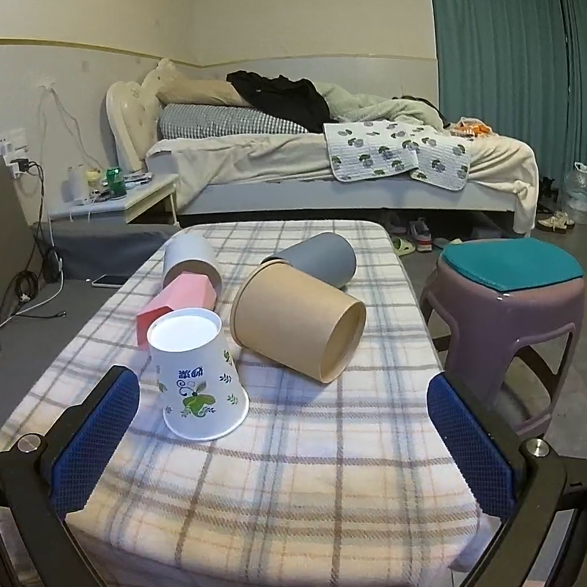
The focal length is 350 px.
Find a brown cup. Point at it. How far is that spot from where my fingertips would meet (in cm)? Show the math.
Where the fingertips would meet: pixel (287, 366), depth ≈ 12.9 cm
Brown cup: pixel (289, 317), depth ≈ 26.6 cm
Ahead = object depth − fingertip depth = 26.6 − 12.9 = 13.7 cm
Right of the fingertips ≈ 0.3 cm
Down from the fingertips ≈ 0.0 cm
Straight-line distance = √(ahead² + right² + down²) = √(13.7² + 0.3² + 0.0²) = 13.7 cm
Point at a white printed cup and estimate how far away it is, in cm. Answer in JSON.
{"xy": [205, 398], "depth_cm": 22.3}
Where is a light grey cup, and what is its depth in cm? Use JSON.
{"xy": [327, 256], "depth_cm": 38.3}
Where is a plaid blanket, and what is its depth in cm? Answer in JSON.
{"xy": [336, 492], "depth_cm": 18.9}
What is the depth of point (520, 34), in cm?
214.2
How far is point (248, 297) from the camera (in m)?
0.285
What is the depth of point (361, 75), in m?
2.539
